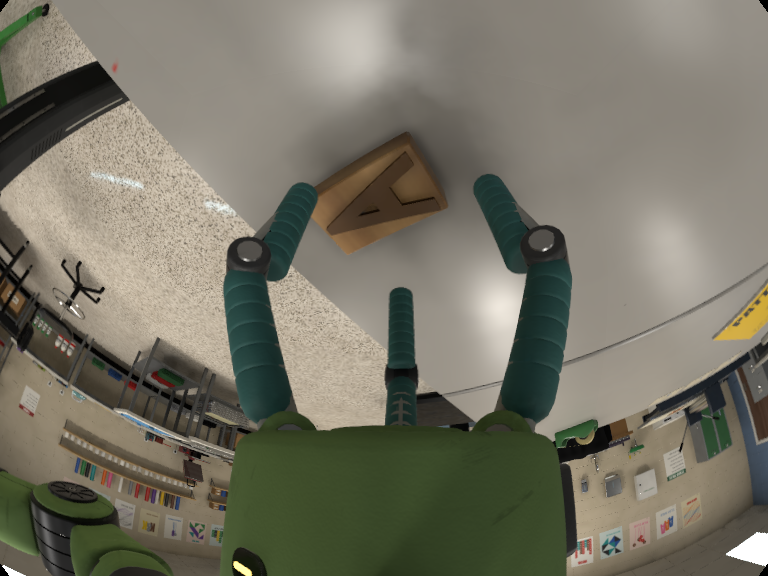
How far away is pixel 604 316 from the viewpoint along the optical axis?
254 mm

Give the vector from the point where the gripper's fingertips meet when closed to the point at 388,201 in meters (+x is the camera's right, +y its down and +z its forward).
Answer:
(-0.004, -0.023, 0.016)

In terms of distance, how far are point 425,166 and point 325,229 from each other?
6.8 centimetres

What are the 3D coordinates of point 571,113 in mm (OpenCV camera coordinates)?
(105, -98, 114)

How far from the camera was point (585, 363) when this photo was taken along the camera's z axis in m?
0.344

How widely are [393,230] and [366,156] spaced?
0.045 metres

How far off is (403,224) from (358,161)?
44mm

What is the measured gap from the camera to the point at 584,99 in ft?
0.348

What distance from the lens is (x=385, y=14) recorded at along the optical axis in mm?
88

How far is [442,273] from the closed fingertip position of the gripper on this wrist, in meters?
0.097

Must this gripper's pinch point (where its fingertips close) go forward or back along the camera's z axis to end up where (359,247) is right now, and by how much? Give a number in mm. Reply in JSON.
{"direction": "forward", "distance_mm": 45}

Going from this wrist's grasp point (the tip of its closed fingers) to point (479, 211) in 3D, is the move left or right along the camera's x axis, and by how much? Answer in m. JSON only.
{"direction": "right", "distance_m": 0.055}

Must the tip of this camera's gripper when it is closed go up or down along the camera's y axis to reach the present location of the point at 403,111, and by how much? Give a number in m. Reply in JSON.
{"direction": "up", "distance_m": 0.069}

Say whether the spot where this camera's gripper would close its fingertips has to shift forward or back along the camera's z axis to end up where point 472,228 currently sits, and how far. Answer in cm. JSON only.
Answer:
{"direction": "forward", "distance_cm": 5.5}

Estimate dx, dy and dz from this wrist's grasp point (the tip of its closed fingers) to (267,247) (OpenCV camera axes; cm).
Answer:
(-4.2, 1.0, -4.6)

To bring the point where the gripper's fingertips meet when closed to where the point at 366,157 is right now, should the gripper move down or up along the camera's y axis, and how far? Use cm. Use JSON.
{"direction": "up", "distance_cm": 4.7}

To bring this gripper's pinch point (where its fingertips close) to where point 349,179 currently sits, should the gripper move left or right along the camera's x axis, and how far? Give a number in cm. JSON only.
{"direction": "left", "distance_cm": 2.4}

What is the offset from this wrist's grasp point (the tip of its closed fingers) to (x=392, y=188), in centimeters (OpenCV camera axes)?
(-0.2, -2.9, 1.3)

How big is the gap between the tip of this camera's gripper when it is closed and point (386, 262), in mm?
82

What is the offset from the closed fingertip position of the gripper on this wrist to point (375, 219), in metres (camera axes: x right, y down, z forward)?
(-0.011, -0.015, 0.025)
